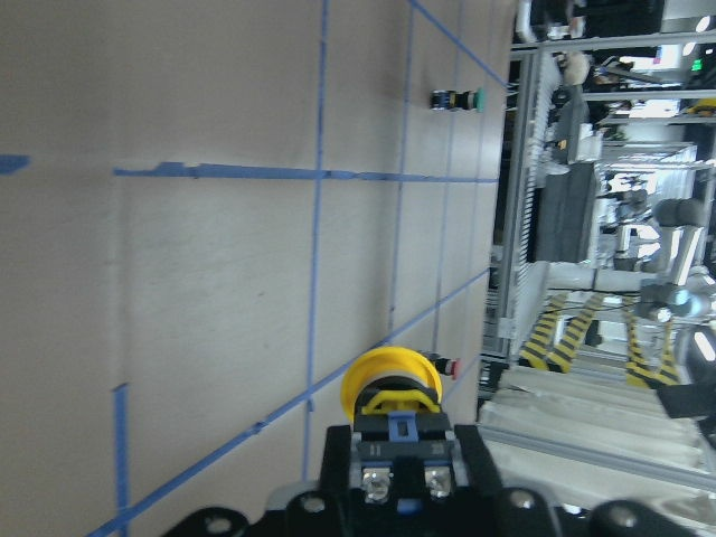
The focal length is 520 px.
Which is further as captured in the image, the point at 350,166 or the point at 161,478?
the point at 350,166

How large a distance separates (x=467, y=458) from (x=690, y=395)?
330 millimetres

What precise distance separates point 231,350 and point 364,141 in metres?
0.32

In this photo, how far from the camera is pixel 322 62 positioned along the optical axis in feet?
1.75

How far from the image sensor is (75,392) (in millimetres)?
312

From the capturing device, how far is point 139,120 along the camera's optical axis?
33.6 cm

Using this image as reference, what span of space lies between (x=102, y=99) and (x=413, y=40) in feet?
1.77

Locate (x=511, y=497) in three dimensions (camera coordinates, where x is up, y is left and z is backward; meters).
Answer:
(-0.046, -0.029, -0.105)

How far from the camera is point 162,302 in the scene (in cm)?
36.8

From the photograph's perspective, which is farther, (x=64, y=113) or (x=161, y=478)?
(x=161, y=478)

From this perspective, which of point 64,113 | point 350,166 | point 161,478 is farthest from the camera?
point 350,166

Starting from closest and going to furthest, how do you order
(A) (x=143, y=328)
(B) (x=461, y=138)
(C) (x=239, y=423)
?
(A) (x=143, y=328) → (C) (x=239, y=423) → (B) (x=461, y=138)

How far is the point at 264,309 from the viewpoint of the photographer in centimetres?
48.3

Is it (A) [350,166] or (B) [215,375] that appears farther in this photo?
(A) [350,166]

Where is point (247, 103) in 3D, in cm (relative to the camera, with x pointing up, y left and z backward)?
(13.6, 9.8, -43.3)

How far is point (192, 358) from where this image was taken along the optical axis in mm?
401

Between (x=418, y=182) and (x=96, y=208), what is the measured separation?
1.894ft

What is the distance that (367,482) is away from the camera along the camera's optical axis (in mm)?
121

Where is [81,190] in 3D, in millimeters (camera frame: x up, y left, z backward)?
(45, 166, -304)

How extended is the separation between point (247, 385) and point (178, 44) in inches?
11.13

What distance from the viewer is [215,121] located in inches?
15.73

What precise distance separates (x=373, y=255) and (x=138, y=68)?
413 mm

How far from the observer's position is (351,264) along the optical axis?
643mm
